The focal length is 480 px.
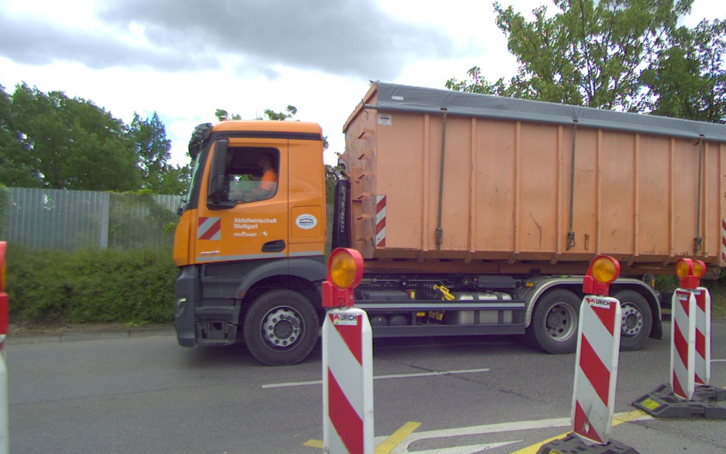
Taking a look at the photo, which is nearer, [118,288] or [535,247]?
[535,247]

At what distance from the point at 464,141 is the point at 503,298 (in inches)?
92.1

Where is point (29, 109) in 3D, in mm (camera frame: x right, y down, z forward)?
(-19658, -6637, 29872)

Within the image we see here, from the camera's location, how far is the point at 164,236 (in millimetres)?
10839

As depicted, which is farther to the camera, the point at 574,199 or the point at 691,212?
the point at 691,212

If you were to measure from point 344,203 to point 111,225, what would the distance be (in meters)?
6.41

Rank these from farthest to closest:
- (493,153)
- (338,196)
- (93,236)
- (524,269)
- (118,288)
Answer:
(93,236), (118,288), (524,269), (493,153), (338,196)

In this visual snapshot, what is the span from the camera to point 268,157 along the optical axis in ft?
27.5

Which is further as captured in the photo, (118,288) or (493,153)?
(118,288)

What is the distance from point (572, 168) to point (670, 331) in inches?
138

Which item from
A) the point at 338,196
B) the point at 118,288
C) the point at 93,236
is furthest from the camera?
the point at 93,236

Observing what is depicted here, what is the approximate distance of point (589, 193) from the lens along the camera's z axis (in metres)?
7.53

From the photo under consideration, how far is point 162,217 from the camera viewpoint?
10.9 m

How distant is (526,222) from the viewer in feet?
23.9

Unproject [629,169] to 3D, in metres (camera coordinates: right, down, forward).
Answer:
(4.44, -0.93, 7.77)

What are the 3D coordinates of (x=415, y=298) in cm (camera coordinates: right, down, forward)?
(76, 98, 681)

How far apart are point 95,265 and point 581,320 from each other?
8830mm

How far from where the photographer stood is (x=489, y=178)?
719 centimetres

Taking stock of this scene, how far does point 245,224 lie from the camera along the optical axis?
642 cm

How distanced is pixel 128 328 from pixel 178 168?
2935cm

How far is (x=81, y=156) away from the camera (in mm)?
26368

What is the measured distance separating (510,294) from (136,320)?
639 cm

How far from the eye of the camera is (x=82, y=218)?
1043cm
